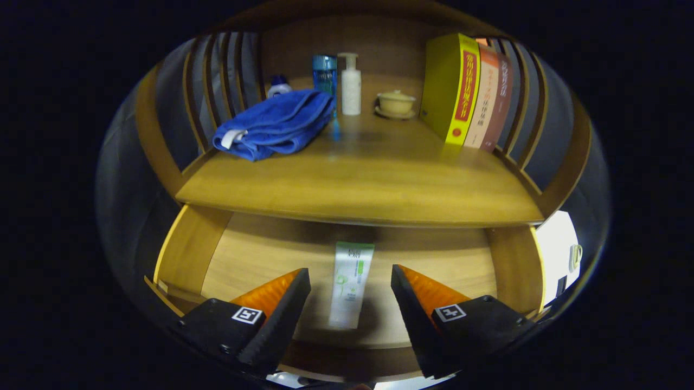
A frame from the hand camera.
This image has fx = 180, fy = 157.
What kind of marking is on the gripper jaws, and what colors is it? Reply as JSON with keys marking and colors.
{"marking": "square fiducial-style tag", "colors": ["black", "white"]}

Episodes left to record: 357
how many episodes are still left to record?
There are 357 episodes left to record.

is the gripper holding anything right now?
No, the jaws look open and empty

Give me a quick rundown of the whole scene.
A fisheye view shows a wooden shelf with a blue cloth, a few bottles, a small cream lidded pot and some thick books. Below it is a wooden compartment with a white and green tube lying in it. Two black and orange gripper jaws reach in from the bottom of the frame.

Estimate depth: the spot at column 394, row 116. (in metres)
around 0.322 m

